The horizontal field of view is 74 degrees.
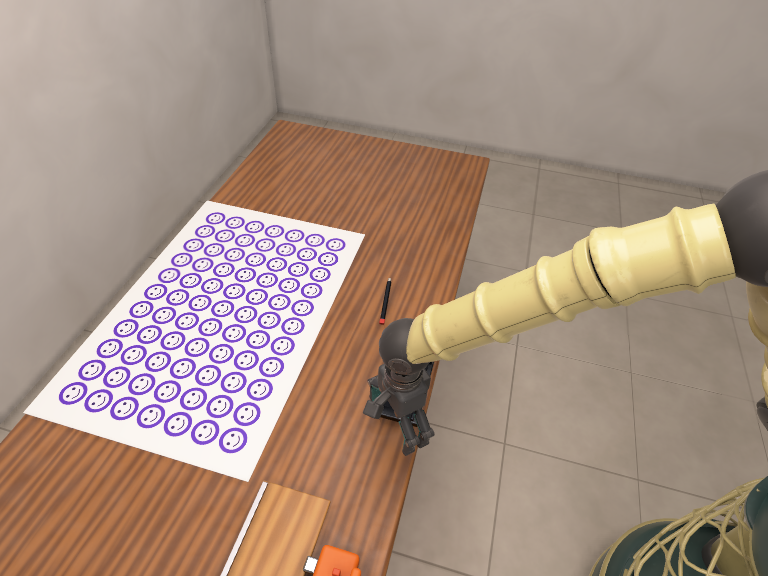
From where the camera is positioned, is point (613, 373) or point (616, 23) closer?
point (613, 373)

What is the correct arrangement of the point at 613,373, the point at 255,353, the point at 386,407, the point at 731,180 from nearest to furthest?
the point at 386,407 < the point at 255,353 < the point at 613,373 < the point at 731,180

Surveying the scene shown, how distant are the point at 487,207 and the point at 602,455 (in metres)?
1.40

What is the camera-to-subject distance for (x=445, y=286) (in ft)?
4.23

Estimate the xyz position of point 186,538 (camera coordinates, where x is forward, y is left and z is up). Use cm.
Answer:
(86.2, 33.2, -42.1)

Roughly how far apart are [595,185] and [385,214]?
1905 mm

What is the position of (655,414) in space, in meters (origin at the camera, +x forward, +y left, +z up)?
(1.908, -1.010, -0.470)

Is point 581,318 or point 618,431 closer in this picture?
point 618,431

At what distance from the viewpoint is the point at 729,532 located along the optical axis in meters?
1.30

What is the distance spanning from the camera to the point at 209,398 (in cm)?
104.3

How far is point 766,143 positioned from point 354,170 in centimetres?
237.0

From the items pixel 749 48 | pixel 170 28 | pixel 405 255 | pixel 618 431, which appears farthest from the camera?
pixel 749 48

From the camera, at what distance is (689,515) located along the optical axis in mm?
1297

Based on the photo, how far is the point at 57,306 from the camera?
1909 millimetres

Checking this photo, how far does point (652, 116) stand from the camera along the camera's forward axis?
107.77 inches

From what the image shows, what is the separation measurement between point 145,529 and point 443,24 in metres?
2.66

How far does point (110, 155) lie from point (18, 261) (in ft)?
1.77

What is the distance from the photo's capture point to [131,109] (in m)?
2.05

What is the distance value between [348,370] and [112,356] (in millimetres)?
508

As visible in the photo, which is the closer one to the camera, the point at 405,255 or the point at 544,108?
the point at 405,255

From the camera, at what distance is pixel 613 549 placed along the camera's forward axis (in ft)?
4.70

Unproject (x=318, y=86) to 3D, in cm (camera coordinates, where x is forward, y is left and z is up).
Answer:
(314.6, 40.2, 123.5)

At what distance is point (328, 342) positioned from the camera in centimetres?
115.6
